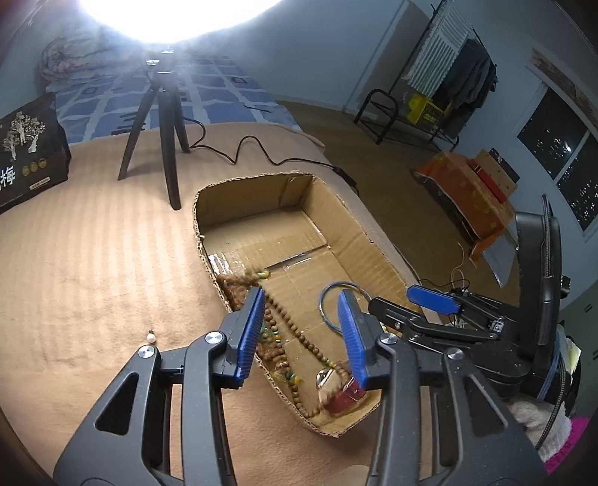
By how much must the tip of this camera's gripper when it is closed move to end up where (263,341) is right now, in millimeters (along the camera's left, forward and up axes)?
(35, 75, -68)

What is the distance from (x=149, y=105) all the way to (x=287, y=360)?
1.102ft

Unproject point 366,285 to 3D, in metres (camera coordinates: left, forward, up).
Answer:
(-0.084, 0.277, -0.062)

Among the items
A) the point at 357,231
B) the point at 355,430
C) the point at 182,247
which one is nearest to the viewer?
the point at 355,430

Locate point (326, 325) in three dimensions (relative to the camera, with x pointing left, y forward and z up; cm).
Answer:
(-3.0, 24.0, -9.9)

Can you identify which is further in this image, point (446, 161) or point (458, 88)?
point (458, 88)

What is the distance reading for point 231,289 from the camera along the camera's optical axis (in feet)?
0.744

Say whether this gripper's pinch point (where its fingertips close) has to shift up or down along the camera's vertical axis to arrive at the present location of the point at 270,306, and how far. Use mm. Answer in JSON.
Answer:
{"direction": "down", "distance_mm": 39}

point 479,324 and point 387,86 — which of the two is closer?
point 479,324

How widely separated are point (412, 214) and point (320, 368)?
112.2 centimetres

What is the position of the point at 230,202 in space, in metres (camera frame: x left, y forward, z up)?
(0.081, 0.259, 0.039)

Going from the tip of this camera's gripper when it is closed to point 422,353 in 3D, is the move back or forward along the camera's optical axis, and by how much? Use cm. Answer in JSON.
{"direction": "back", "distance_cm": 5.8}

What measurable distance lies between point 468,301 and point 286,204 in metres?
0.258

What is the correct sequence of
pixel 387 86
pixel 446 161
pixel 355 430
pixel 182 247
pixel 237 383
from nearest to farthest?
pixel 237 383 → pixel 355 430 → pixel 182 247 → pixel 446 161 → pixel 387 86

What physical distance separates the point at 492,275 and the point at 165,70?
1.809m

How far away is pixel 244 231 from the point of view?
277mm

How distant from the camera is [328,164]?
1.541 feet

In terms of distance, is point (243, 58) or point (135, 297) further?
point (243, 58)

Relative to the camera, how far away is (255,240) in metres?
0.274

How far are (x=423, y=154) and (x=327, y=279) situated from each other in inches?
89.34

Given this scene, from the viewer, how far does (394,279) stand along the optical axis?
0.248m

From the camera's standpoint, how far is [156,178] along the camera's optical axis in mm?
290

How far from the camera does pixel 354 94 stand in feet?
5.743

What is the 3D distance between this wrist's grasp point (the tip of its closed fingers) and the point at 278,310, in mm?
114

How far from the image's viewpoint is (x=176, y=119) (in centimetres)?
27.2

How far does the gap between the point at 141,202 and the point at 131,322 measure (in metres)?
0.165

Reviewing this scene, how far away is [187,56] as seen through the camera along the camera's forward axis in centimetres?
68.5
